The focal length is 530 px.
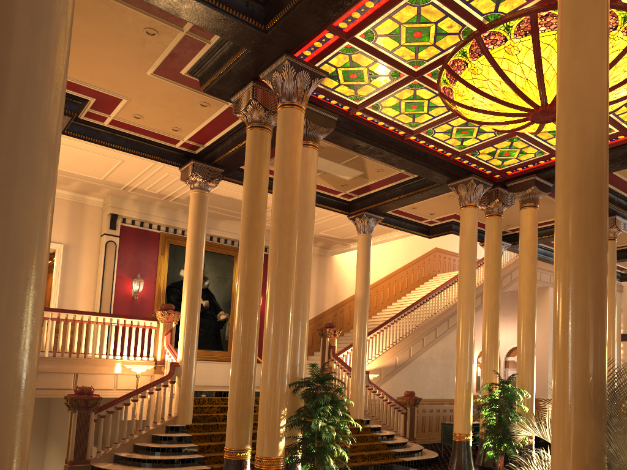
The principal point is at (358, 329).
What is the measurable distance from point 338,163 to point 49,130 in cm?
962

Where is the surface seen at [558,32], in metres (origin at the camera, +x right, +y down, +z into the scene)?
(1.45, -2.17, 3.89)

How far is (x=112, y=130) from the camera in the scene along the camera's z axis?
9519 mm

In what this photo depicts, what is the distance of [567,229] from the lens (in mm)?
3637

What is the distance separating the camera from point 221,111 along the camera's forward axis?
871cm

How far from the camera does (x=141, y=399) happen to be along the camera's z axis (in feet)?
31.1

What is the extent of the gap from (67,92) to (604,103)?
26.3ft

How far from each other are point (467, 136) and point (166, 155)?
567cm

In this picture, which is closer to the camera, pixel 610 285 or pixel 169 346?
pixel 169 346

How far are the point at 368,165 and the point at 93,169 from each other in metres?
6.21

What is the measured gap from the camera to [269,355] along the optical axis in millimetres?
6538

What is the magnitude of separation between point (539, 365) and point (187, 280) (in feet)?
49.9

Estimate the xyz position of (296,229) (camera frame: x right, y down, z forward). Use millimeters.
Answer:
(-774, -1275, 6783)

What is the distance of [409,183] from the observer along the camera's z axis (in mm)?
11552

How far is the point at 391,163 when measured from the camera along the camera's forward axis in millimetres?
9907

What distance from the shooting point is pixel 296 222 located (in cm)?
680

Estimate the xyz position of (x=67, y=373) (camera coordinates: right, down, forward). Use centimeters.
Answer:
(-530, 80, 983)

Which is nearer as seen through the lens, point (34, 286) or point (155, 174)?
point (34, 286)

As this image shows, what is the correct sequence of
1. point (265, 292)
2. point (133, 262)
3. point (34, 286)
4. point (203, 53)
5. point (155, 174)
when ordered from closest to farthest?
point (34, 286)
point (203, 53)
point (155, 174)
point (133, 262)
point (265, 292)

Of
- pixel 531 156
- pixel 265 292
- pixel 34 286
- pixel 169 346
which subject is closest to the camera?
pixel 34 286

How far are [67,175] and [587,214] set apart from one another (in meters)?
12.3

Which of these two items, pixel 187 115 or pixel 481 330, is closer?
pixel 187 115

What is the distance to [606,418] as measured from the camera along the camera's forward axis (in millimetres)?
3528
